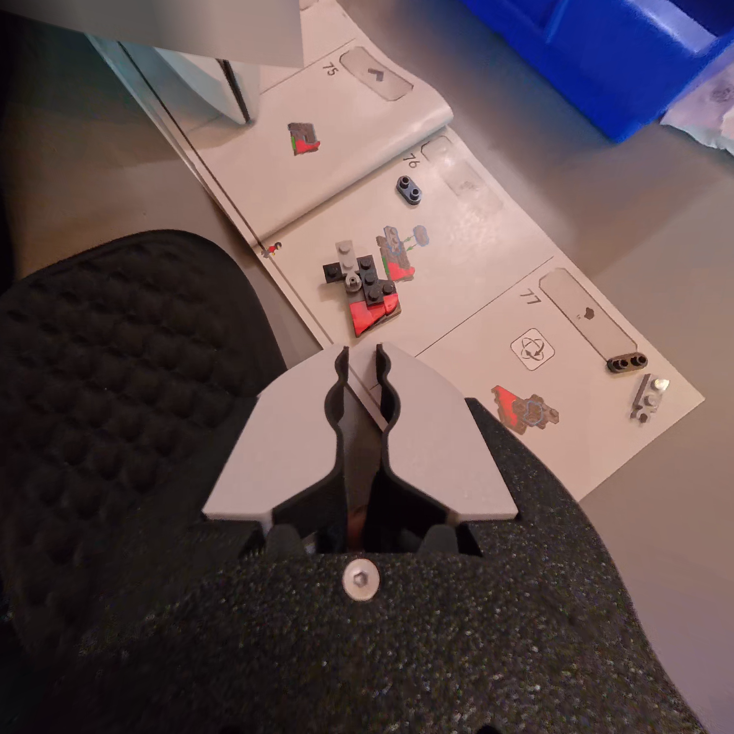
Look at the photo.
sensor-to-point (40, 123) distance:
7.0 inches
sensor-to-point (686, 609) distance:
4.9 inches
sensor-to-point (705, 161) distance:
6.5 inches
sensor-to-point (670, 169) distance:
6.5 inches
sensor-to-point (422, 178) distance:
6.5 inches
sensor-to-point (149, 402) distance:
5.0 inches
